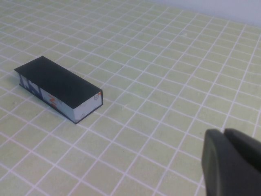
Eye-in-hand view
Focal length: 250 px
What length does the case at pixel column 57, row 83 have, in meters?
It measures roughly 0.168 m.

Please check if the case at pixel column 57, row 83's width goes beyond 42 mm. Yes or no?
yes

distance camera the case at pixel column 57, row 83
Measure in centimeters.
Maybe 45.3 cm.

